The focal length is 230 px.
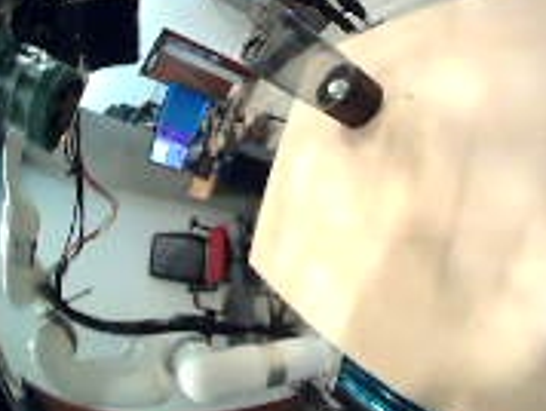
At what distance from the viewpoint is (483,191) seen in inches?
8.14

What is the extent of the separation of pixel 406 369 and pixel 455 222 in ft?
0.780

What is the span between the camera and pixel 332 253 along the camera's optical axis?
0.450 metres

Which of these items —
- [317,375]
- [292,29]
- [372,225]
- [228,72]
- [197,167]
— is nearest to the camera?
[292,29]

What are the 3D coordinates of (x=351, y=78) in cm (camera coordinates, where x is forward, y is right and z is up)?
(35.8, 12.5, 22.9)

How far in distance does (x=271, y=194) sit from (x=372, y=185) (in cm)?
40.9

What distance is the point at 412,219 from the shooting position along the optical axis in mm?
301

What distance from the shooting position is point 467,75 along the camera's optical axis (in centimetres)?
23.4

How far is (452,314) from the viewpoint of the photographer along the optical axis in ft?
0.724

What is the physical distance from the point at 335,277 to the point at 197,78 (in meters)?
3.928

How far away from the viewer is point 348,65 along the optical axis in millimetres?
354

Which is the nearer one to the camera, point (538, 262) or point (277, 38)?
point (538, 262)

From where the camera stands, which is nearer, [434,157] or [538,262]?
[538,262]

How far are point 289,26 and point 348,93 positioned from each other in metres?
0.154

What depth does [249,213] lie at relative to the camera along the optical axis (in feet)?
8.720

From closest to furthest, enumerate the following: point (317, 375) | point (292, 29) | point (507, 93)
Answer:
point (507, 93)
point (292, 29)
point (317, 375)

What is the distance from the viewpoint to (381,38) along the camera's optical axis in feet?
1.418

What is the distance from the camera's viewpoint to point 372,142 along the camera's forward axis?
1.326 feet

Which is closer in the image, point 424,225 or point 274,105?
point 424,225

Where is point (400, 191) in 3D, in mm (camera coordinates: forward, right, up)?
(329, 201, 21)

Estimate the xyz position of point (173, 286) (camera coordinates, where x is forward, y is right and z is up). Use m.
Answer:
(2.087, -0.934, -0.716)

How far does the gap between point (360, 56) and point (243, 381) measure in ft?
2.511

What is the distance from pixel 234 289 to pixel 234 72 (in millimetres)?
3491
